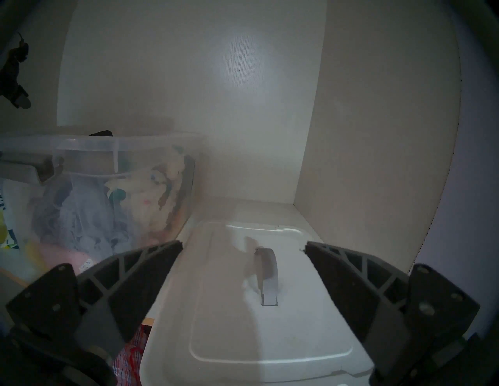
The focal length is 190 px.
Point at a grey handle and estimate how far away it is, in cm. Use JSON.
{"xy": [267, 256], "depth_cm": 31.6}
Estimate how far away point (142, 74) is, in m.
0.58
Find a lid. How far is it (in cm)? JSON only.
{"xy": [213, 331], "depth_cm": 21.7}
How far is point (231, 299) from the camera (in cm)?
27.2
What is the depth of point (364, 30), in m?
0.36
